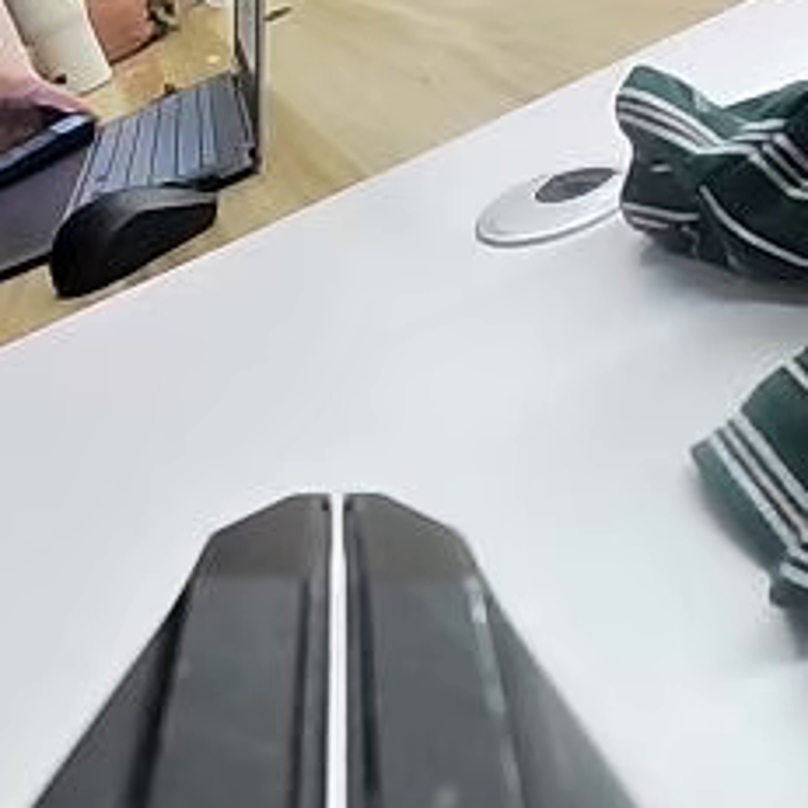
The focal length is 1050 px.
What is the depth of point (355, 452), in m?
0.293
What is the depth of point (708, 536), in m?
0.215
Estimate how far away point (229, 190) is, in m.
0.583
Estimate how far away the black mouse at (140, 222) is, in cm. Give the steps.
Real span ≈ 8.5 cm
Opposite edges: (49, 268), (200, 193)
Apparent span = √((200 - 49)² + (268 - 193)²) = 169 px
Depth = focal length · real span / apparent span = 1050 · 8.5 / 169 = 52.8 cm
